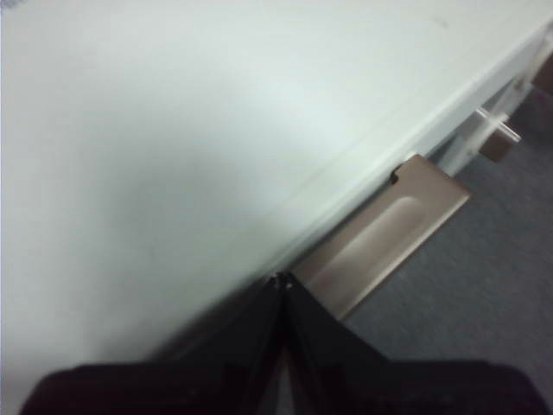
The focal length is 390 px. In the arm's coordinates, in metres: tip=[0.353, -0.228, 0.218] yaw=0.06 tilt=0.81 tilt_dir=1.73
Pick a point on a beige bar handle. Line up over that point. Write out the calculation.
Beige bar handle: at (379, 238)
Going straight down, the gripper lands at: (286, 302)
Error right in the image: about 0.031 m
Error up in the image: about 0.021 m
Image right, in the arm's axes = (cos(yaw), sin(yaw)) = (cos(0.06), sin(0.06)) = (0.998, 0.060)
Image up, in the arm's axes = (-sin(yaw), cos(yaw)) = (-0.060, 0.998)
Move = error right * image right + error up * image up = 0.031 * (0.998, 0.060) + 0.021 * (-0.060, 0.998) = (0.030, 0.023) m
Target = tip + move = (0.353, -0.228) + (0.030, 0.023) = (0.383, -0.205) m
Distance to move = sqrt(0.030^2 + 0.023^2) = 0.038 m
Lined up before the move (within 0.02 m)? 0.038 >= 0.02, so no
